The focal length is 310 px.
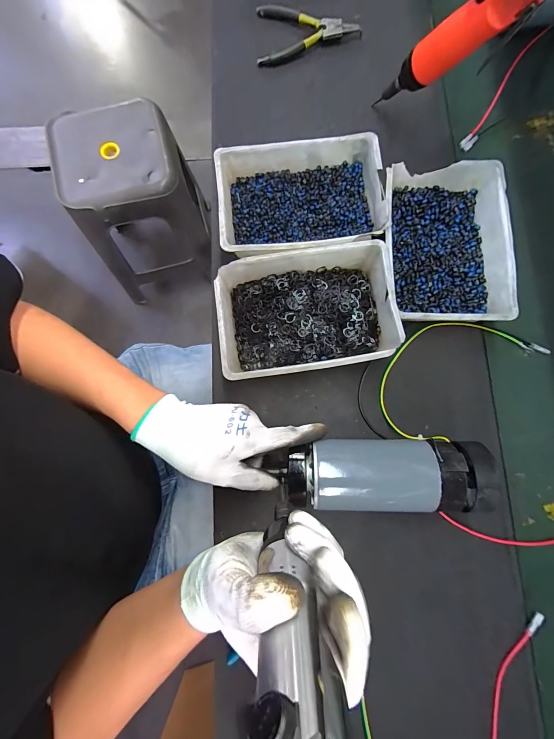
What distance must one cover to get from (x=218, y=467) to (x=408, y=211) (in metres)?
0.404

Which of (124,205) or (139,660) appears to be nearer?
(139,660)

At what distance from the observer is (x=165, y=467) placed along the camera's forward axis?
49.0 centimetres

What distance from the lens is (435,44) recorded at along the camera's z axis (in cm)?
33.7

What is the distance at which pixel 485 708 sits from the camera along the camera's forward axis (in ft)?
1.084

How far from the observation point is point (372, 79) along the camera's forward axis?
486 millimetres

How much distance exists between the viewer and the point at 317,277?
1.281 feet

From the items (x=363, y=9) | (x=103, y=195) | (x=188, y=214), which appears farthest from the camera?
(x=188, y=214)

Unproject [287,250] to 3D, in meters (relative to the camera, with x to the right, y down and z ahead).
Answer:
(0.012, -0.142, 0.367)

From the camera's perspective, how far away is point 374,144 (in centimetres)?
39.0

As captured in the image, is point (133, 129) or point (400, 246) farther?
point (133, 129)

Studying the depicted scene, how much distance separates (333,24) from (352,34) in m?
0.032

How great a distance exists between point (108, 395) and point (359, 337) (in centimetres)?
28.8

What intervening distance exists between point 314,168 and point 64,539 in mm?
548

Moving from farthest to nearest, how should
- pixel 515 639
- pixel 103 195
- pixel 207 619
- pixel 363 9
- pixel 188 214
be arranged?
pixel 188 214, pixel 103 195, pixel 363 9, pixel 515 639, pixel 207 619

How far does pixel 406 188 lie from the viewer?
416 mm

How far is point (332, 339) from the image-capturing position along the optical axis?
1.245ft

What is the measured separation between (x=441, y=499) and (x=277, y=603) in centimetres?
22.0

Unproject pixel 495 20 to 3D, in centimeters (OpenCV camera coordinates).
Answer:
(20.6, -33.0, 29.1)

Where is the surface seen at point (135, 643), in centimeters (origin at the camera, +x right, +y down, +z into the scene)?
(-11.7, 22.5, 25.4)

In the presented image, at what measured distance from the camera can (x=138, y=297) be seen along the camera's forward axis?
1.159 metres

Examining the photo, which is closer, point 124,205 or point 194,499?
point 194,499

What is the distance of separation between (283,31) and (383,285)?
46.7 centimetres
